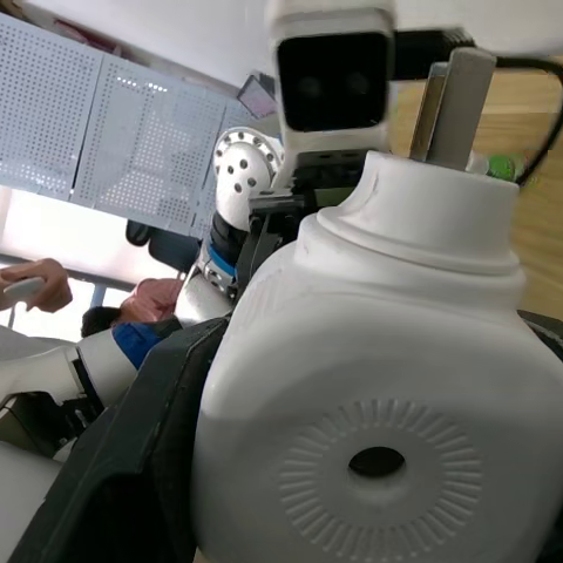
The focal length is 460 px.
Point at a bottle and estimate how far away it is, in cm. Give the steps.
Location: (388, 419)
Edges: (216, 357), (555, 357)
Apparent span = 555 - 216 = 339 px
Real span ≈ 4.9 cm
Distance = focal length × real span / apparent span = 460 × 4.9 / 339 = 6.6 cm
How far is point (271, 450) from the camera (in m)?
0.066
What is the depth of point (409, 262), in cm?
6.5
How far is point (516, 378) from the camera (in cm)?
6.3
